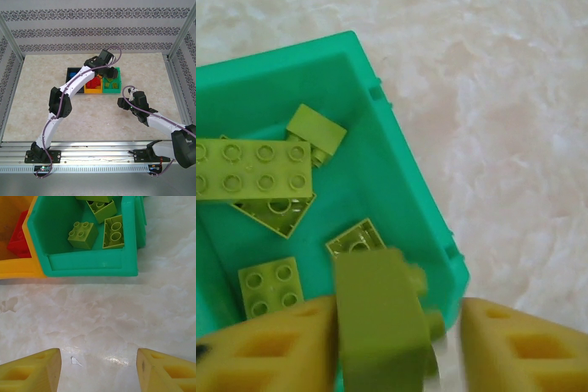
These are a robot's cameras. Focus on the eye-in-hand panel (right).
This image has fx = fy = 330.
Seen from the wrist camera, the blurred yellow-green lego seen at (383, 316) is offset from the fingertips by 0.4 cm left.
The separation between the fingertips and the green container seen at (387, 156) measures 9.5 cm.
